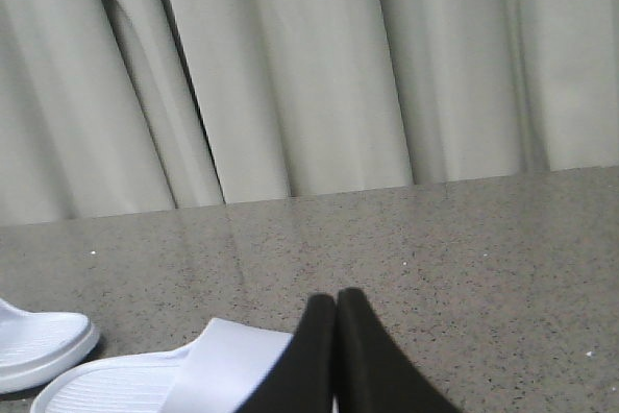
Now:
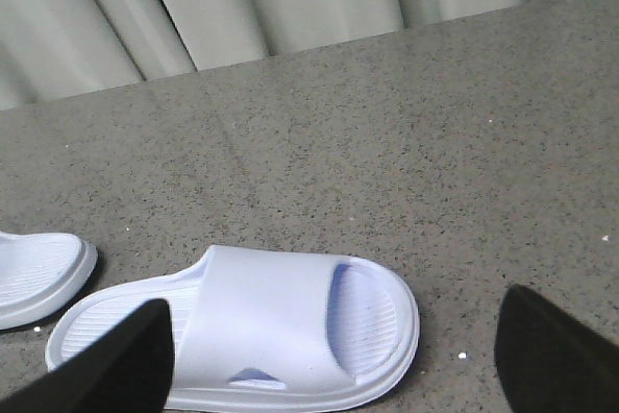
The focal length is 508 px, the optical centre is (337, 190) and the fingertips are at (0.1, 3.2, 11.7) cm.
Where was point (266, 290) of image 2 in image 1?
[256, 356]
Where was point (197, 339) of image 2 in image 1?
[179, 398]
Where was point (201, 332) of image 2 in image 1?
[185, 391]
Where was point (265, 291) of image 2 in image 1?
[255, 357]
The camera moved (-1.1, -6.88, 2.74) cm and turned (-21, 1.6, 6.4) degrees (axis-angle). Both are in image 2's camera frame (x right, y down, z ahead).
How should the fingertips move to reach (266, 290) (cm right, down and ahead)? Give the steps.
Same point in image 1: (256, 356)
Lens distortion: small
Without the rotation = (256, 356) rotated by (21, -1.6, -6.4) degrees = (254, 173)
Disparity in y = 173 - 290 = -117 px
Pixels from centre = 173 - 190 = -17 px
Depth = (focal length * move down - pixels from centre * move ahead) / disparity = (508 * (-6.88) - (-17) * 2.74) / (-117) = (-3495.04 - (-46.58)) / (-117) = -3448.46 / (-117) = 29.5 cm
Right of the camera = (x - centre x) * depth / focal length = (266 - 337) * 29.5 / 508 = -4.1 cm
Down from the camera = (y - centre y) * depth / focal length = (290 - 190) * 29.5 / 508 = 5.8 cm
From the fingertips = (right, down, depth) - fingertips = (-4.1, 5.8, 29.5) - (0.1, 3.2, 11.7) = (-4.2, 2.6, 17.8) cm
Would closing now pinch that exact spot? no
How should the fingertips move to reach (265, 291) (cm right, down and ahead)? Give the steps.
Same point in image 1: (255, 357)
Lens distortion: small
Without the rotation = (255, 357) rotated by (21, -1.6, -6.4) degrees = (253, 174)
Disparity in y = 174 - 291 = -117 px
Pixels from centre = 174 - 190 = -16 px
Depth = (focal length * move down - pixels from centre * move ahead) / disparity = (508 * (-6.88) - (-16) * 2.74) / (-117) = (-3495.04 - (-43.84)) / (-117) = -3451.2 / (-117) = 29.5 cm
Right of the camera = (x - centre x) * depth / focal length = (265 - 337) * 29.5 / 508 = -4.2 cm
Down from the camera = (y - centre y) * depth / focal length = (291 - 190) * 29.5 / 508 = 5.9 cm
From the fingertips = (right, down, depth) - fingertips = (-4.2, 5.9, 29.5) - (0.1, 3.2, 11.7) = (-4.3, 2.7, 17.8) cm
Would closing now pinch that exact spot? no
